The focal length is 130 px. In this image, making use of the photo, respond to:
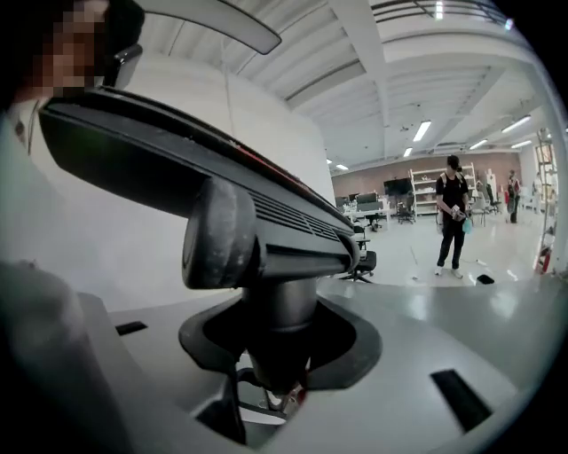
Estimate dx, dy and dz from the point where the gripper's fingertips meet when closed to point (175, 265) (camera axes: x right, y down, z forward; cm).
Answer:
(-60.1, 17.1, 50.6)

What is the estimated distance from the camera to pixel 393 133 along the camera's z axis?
7.881 feet

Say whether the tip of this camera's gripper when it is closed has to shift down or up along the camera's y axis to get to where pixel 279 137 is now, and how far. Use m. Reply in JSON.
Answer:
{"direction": "up", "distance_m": 1.043}

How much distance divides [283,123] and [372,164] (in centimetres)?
535.8

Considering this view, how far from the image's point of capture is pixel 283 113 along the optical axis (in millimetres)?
1458

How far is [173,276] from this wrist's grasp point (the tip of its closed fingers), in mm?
817

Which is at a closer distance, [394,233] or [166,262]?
[166,262]

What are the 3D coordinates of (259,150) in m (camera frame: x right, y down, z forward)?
(-0.226, -0.691, 1.127)

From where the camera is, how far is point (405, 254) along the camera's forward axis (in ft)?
7.057

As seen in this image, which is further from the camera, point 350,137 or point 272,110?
point 350,137

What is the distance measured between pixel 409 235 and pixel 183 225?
15.269ft

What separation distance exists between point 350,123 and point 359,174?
142.63 inches

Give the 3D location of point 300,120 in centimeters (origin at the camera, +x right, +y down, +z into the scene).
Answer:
(25.3, -165.2, 177.7)

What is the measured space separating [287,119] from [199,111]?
121.3 centimetres

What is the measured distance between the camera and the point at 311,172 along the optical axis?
1836 millimetres

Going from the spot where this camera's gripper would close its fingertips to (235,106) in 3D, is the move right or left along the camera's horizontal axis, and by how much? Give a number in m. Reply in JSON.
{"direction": "left", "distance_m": 0.428}

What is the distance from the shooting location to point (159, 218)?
56.6cm

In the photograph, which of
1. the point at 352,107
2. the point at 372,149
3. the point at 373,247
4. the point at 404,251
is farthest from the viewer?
the point at 372,149

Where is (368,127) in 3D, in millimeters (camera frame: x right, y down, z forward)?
(1985, -2316, 2426)

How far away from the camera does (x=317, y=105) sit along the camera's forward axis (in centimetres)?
169.6

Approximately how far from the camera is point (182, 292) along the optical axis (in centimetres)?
61.7

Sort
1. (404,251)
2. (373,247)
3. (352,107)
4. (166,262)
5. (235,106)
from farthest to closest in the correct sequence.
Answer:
(373,247) > (404,251) > (352,107) > (235,106) > (166,262)

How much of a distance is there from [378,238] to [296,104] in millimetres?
3765

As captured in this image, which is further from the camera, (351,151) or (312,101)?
(351,151)

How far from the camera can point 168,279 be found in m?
0.573

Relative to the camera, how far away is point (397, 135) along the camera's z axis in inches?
97.56

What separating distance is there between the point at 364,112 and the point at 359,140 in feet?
4.969
